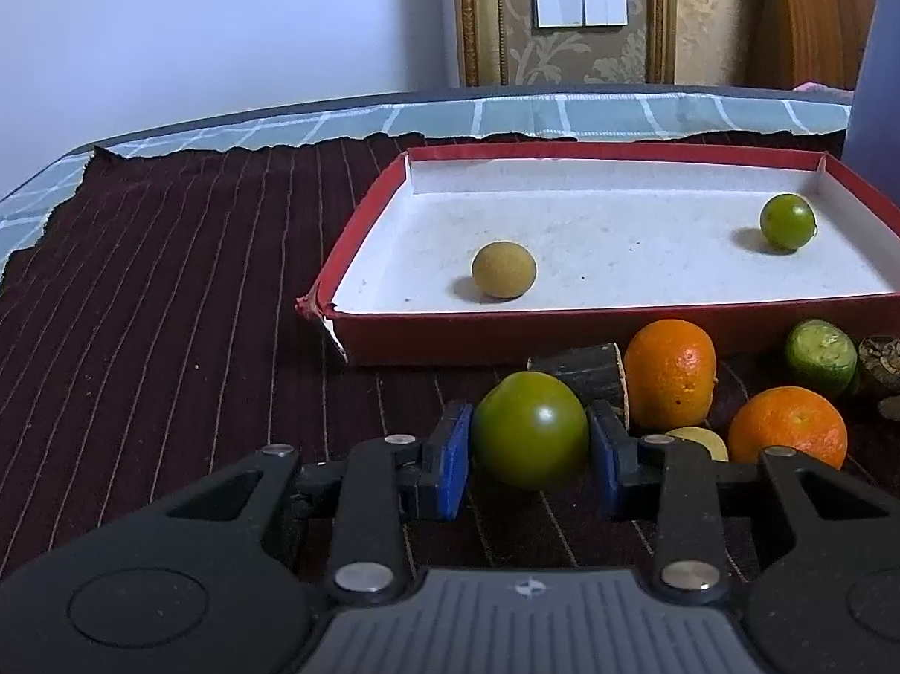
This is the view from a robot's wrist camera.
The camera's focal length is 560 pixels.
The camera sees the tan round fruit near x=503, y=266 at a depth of 26.9 cm.
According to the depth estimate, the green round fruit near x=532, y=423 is 13.3 cm from the camera.
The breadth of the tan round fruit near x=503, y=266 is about 3.1 cm.
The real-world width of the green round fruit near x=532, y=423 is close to 3.0 cm.
